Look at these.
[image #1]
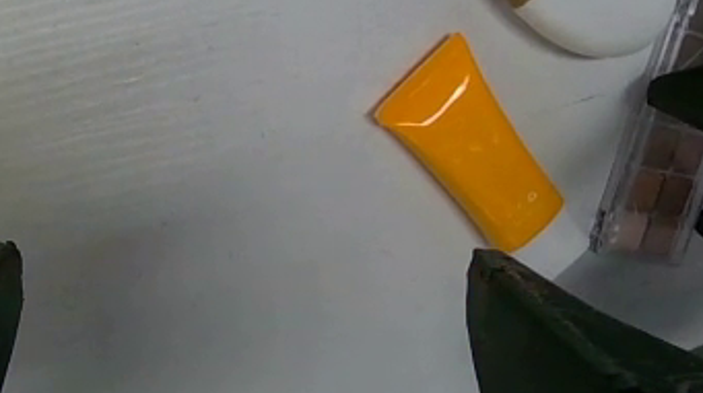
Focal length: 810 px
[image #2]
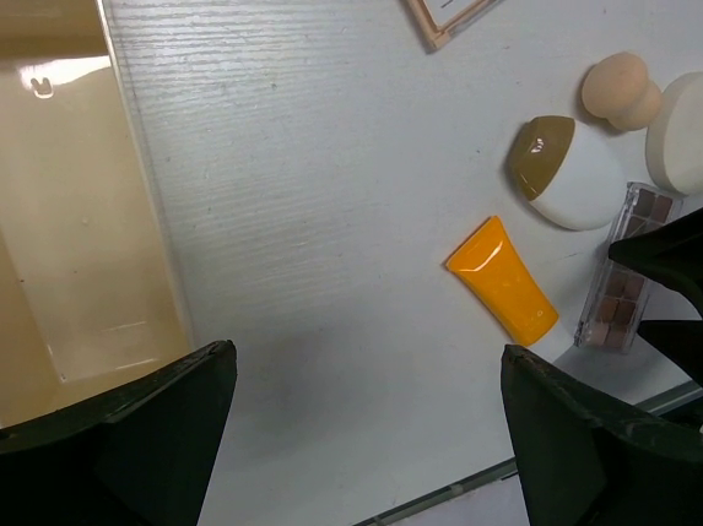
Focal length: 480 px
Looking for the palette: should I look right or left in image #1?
right
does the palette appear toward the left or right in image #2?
right
